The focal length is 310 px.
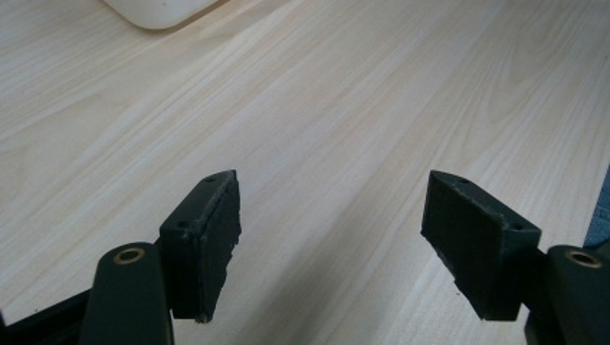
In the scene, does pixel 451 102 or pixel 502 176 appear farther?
pixel 451 102

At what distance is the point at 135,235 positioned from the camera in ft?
0.47

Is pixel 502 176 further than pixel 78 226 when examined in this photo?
Yes

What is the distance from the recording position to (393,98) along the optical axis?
19.5 cm

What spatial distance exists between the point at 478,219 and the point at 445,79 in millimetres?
157

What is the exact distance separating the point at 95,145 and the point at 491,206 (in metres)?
0.18

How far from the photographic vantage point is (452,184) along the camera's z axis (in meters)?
0.09

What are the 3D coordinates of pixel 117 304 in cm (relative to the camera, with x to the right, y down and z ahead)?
(-3.2, 2.3, 5.3)

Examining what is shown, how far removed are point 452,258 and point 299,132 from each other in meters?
0.11

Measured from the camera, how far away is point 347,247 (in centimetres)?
15.0

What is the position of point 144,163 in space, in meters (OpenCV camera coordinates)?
(-0.083, -0.005, 0.162)

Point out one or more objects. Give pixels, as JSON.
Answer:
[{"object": "tray", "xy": [157, 12]}]

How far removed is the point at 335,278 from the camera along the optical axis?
0.470 ft

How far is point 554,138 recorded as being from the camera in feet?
0.62

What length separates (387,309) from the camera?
5.46 inches

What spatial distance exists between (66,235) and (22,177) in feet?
0.14

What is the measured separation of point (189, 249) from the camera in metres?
0.07

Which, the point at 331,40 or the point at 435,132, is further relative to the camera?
the point at 331,40
